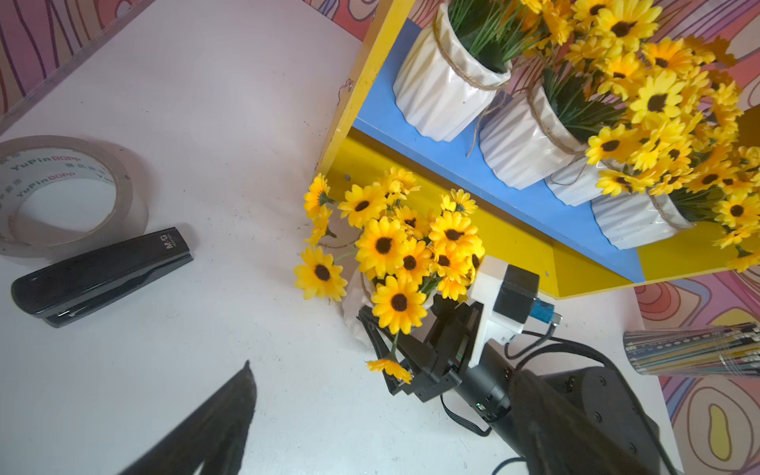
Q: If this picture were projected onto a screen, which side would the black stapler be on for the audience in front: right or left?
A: Left
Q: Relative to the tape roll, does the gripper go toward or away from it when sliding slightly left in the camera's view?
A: Toward
